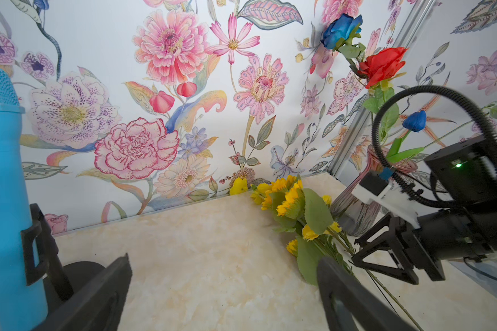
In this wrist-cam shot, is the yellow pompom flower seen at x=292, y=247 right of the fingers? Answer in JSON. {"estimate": true}
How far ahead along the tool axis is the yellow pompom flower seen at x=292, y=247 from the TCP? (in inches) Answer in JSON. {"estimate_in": 9}
